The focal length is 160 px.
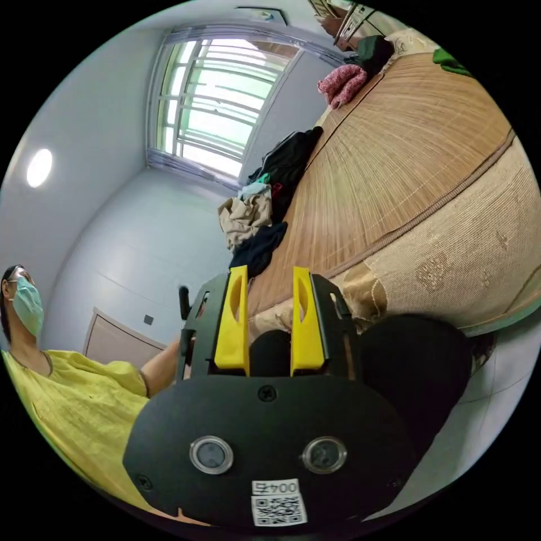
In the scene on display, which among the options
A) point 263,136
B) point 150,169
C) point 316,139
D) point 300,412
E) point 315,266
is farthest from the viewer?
point 150,169

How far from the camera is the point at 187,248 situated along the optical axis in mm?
2185

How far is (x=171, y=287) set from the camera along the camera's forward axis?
1.886 metres

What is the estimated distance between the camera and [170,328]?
1.701 meters

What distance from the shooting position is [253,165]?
2.315 meters

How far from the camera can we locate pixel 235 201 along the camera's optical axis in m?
1.026

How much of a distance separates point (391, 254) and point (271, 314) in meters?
0.355

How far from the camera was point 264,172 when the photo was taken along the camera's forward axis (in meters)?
0.944

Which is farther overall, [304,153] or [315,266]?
[304,153]

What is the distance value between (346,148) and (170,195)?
10.044ft

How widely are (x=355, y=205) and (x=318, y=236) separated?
127 millimetres

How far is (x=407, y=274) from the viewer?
0.136 m

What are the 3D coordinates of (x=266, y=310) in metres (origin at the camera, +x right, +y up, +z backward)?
(-0.010, -0.121, -0.500)

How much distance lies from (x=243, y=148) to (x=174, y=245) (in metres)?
2.007

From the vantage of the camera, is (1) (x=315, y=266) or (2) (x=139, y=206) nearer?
(1) (x=315, y=266)

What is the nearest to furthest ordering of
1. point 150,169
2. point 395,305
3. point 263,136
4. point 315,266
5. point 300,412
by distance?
point 300,412
point 395,305
point 315,266
point 263,136
point 150,169

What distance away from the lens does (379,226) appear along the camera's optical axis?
190mm

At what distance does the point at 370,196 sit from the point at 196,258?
2341mm

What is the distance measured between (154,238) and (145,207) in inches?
28.90

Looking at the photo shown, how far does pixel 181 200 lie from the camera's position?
2417 millimetres

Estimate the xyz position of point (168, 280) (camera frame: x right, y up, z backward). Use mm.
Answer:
(-1399, -110, -1903)

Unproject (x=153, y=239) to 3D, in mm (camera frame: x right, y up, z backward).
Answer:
(-1792, 510, -1990)

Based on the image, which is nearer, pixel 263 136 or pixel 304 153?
pixel 304 153
